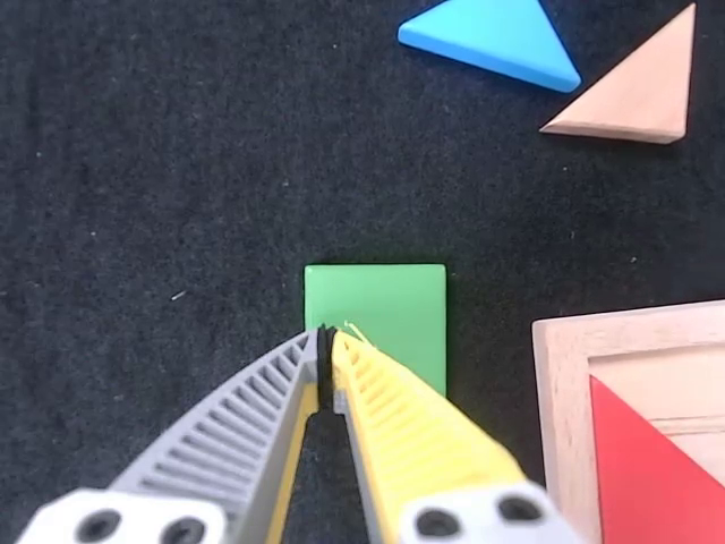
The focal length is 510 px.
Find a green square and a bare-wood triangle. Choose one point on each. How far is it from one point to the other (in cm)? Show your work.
Green square: at (376, 312), depth ~ 12.8 cm
Bare-wood triangle: at (634, 96), depth ~ 12.8 cm
Gap in the image plane ~ 8.3 cm
Depth gap = 12.8 - 12.8 = 0.0 cm
Total distance = sqrt(gap in the image plane**2 + depth gap**2) = sqrt(8.3**2 + 0.0**2) = 8.3 cm
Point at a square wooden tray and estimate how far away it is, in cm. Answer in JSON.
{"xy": [561, 384], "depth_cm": 13.1}
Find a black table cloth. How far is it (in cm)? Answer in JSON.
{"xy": [147, 170], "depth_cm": 13.2}
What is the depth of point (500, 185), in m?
0.134
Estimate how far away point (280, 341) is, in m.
0.133
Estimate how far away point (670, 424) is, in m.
0.135
